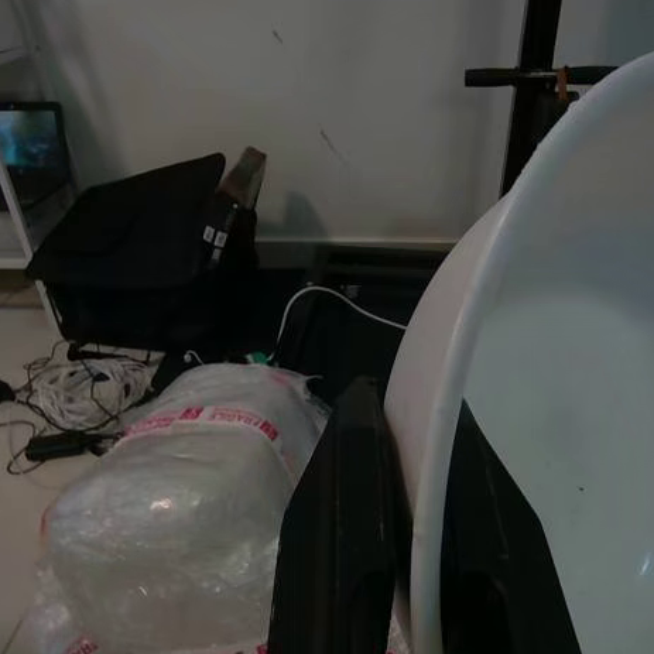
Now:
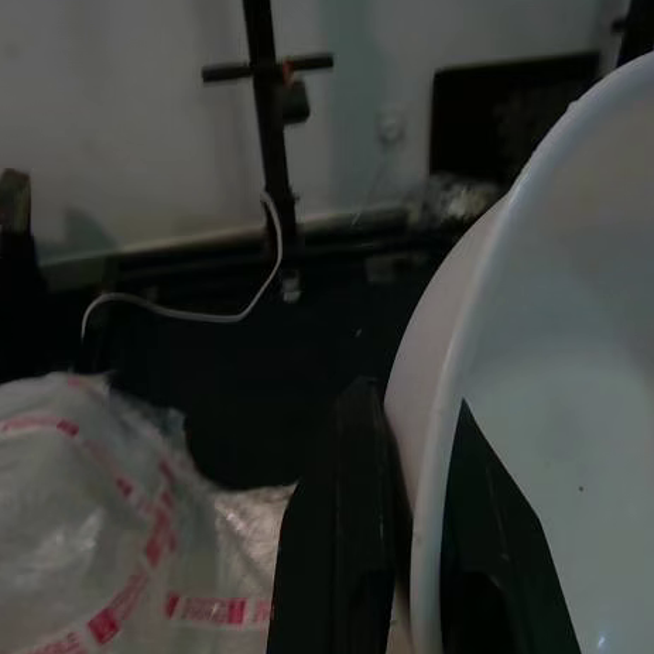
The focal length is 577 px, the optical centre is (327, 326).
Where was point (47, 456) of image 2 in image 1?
[248, 461]
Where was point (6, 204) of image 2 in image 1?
[243, 182]
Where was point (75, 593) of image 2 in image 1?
[252, 613]
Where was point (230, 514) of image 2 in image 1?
hidden
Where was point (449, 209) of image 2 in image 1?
out of view
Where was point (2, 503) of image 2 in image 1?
[204, 504]
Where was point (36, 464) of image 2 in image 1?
[238, 467]
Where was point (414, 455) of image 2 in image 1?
on the gripper
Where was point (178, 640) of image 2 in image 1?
out of view
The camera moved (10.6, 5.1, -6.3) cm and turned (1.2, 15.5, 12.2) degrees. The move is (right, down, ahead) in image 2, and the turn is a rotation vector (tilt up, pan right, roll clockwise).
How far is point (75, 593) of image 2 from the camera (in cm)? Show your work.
Same point in image 1: (252, 613)
Lens distortion: small
With the camera's turn undone = (252, 613) rotated by (-1.2, -15.5, -12.2) degrees = (154, 674)
Disparity in y = 674 − 593 = 81 px
Pixels from centre = 674 − 326 = 348 px
Depth = (focal length × move down − pixels from centre × move ahead) ÷ disparity = (577 × 5.1 − 348 × (-6.3)) ÷ 81 = (2942.7 − (-2192.4)) ÷ 81 = 5135.1 ÷ 81 = 63.4 cm
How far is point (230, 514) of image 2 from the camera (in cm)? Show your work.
Same point in image 1: hidden, so can't triangulate
Depth ≈ 87.4 cm
